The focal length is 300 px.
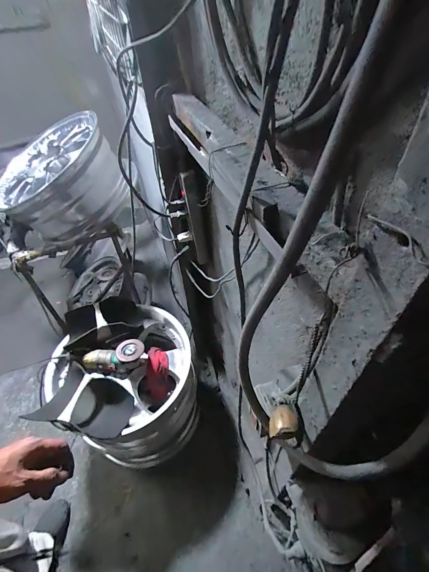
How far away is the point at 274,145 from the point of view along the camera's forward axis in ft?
1.124

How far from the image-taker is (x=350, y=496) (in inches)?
20.42

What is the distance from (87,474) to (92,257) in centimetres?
91.7

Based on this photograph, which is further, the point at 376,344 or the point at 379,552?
the point at 379,552

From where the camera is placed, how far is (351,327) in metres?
0.253

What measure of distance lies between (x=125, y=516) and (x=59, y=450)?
828 mm

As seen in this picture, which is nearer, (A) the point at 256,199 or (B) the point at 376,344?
(B) the point at 376,344

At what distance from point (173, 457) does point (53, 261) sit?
127.8 cm

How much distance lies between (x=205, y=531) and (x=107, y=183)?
1.197m

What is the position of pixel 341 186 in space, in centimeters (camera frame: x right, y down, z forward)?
(12.0, -9.3, 28.1)

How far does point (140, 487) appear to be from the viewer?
1.094 metres

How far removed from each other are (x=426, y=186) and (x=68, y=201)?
39.23 inches

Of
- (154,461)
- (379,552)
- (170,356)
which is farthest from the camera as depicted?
(154,461)

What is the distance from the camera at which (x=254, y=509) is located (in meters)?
1.021

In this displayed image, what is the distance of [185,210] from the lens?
79.5cm

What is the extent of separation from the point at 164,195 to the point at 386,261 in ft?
2.303

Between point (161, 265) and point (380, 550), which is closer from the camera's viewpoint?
point (380, 550)

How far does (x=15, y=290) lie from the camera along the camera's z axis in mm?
1767

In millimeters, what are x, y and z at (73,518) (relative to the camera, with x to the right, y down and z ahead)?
(-486, 800, 1025)

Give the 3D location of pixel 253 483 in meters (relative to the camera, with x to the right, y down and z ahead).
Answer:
(0.139, 0.703, 1.061)

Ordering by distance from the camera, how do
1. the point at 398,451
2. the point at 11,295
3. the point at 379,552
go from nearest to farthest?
the point at 398,451
the point at 379,552
the point at 11,295

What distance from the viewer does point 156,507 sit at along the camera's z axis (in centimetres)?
105.8

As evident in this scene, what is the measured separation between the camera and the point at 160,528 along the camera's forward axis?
1019mm
